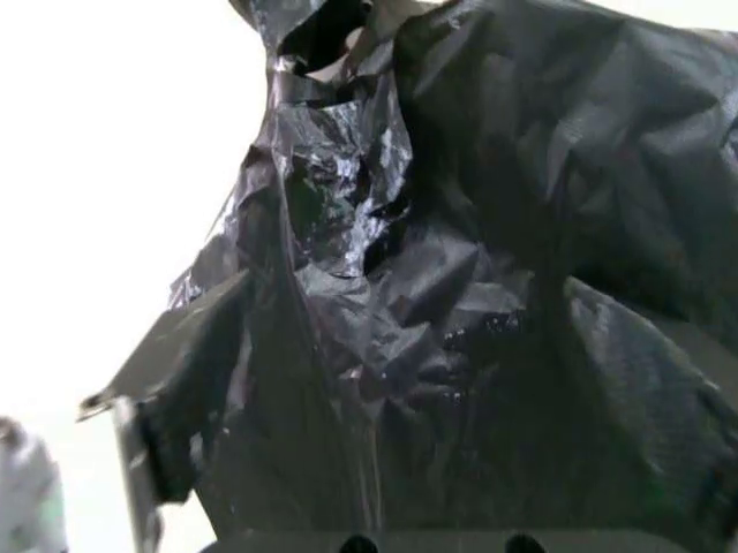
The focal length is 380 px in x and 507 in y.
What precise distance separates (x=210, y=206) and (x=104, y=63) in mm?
99

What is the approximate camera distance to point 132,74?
0.23 meters

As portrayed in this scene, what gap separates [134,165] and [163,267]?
0.05 metres

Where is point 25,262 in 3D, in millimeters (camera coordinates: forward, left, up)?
(315, 289, 10)

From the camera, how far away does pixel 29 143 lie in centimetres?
28.0

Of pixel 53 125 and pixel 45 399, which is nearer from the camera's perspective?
pixel 53 125

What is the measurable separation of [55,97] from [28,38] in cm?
3.3

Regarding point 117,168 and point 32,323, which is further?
point 32,323

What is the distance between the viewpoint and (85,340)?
1.020 feet

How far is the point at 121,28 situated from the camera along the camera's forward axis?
22.7 cm

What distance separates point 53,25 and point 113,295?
14.2cm

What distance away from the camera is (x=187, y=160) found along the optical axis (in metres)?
0.23

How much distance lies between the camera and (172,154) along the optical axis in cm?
23.6

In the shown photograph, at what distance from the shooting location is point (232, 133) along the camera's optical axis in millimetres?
217

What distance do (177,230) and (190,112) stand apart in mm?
61

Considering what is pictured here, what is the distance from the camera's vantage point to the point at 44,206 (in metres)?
0.29

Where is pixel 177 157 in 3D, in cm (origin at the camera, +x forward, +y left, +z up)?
(23.5, 11.9, 5.7)

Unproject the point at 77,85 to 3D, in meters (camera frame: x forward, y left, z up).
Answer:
(0.250, 0.194, 0.097)

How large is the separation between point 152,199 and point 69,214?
8.9cm

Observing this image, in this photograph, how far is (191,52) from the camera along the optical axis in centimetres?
21.4

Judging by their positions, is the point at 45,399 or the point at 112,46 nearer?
the point at 112,46
